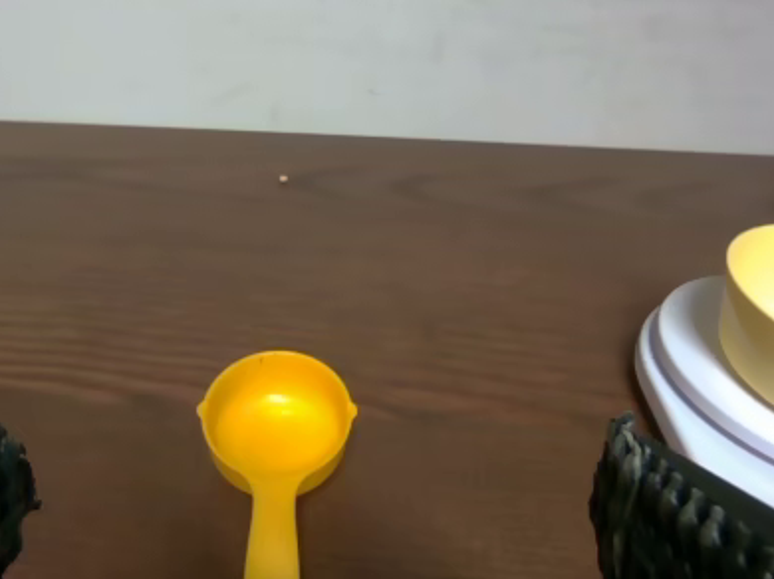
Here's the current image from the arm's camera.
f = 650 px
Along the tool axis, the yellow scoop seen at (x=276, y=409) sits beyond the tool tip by 164 millimetres.
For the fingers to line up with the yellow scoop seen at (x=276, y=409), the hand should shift 19 millimetres to the left.
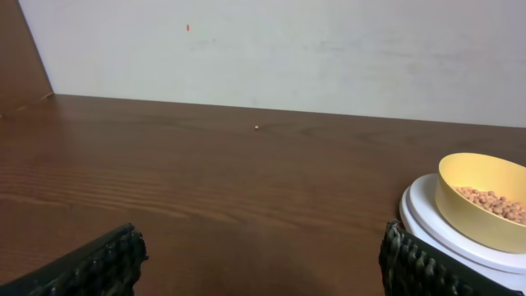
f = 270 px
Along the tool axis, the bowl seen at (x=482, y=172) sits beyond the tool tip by 198 millimetres.
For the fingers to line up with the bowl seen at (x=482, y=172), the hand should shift 258 millimetres to the right.
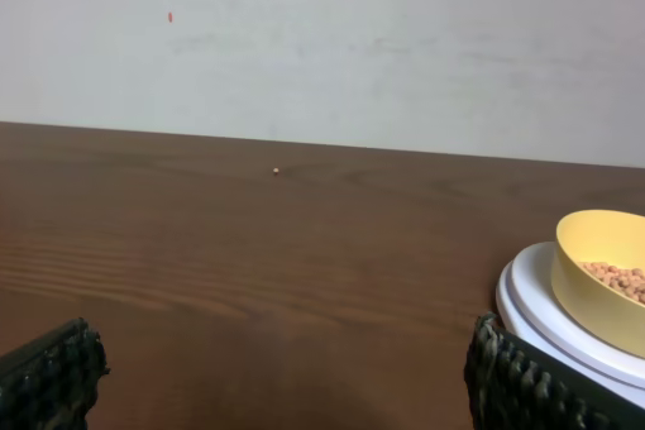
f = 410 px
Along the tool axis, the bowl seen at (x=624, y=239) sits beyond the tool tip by 198 millimetres.
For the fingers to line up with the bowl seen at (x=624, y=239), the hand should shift 258 millimetres to the right.
